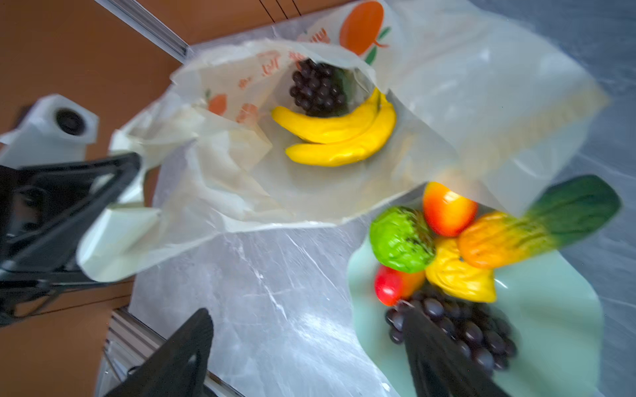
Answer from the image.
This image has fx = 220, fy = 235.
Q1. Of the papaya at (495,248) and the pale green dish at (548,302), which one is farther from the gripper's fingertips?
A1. The pale green dish.

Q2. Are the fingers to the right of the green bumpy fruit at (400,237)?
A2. No.

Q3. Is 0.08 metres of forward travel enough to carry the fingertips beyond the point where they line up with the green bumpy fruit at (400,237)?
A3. No.

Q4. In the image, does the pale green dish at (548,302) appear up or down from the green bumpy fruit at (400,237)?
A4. Down.

